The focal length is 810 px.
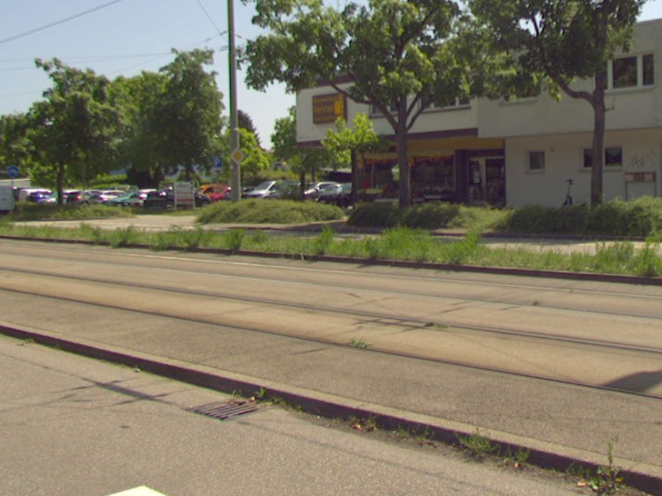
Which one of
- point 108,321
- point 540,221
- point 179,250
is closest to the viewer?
point 108,321

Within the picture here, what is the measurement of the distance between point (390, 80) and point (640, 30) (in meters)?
9.65

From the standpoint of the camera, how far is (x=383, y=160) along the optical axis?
4112 cm

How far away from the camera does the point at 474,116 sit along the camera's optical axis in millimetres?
34361

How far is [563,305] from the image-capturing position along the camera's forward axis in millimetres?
9738

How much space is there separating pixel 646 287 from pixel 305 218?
22027 mm

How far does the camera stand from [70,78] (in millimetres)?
50104

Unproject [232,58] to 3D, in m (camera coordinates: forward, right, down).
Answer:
(29.67, -3.50, -6.71)

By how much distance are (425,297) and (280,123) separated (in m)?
59.7

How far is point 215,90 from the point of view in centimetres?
5114

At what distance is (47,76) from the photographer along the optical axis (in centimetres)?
5055

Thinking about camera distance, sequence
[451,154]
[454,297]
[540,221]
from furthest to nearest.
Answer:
1. [451,154]
2. [540,221]
3. [454,297]

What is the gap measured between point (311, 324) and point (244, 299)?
267 centimetres

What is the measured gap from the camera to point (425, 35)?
29.5m

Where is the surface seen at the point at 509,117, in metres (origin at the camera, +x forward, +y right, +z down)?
(32.94, 7.40, -5.26)

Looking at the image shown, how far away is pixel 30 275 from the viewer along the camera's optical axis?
52.3 ft

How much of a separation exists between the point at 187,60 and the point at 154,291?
40039mm

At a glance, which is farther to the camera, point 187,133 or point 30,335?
point 187,133

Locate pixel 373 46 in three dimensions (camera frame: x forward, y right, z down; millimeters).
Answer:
(26025, 1428, -6337)

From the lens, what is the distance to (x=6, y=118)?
50089 millimetres

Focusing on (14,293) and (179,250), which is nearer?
(14,293)

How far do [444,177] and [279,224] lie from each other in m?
15.9
